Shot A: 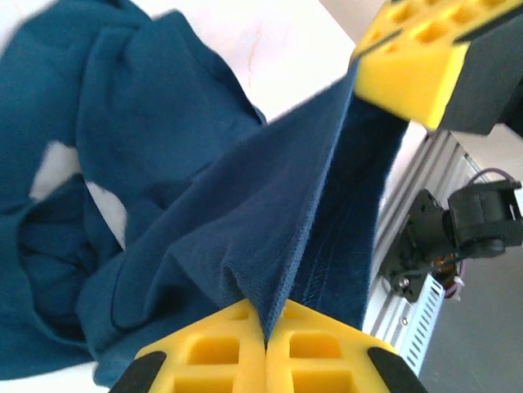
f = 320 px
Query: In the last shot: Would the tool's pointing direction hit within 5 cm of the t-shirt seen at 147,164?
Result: No
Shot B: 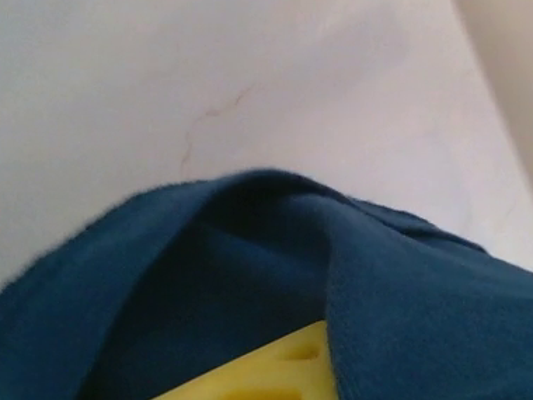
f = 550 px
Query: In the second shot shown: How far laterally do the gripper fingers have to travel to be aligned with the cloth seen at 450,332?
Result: Right 1.4 cm
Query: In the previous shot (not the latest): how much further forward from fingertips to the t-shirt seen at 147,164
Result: 21.4 cm
